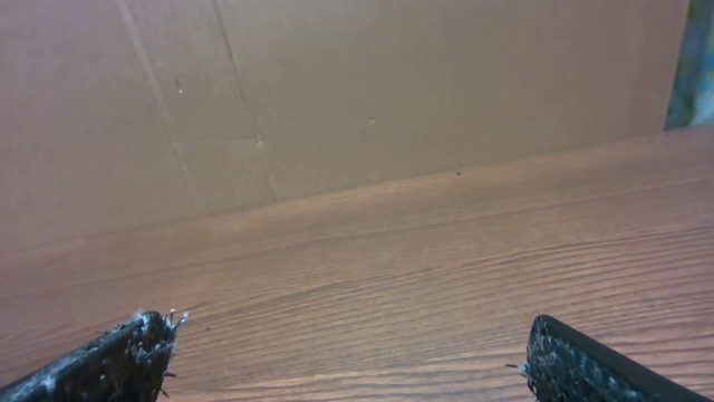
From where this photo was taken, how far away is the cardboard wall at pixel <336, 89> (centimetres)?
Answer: 57.6
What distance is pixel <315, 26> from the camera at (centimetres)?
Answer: 53.8
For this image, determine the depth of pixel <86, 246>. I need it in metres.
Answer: 0.656
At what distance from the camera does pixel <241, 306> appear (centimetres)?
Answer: 40.9
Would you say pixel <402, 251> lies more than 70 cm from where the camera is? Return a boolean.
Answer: false
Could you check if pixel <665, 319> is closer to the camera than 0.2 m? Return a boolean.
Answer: false
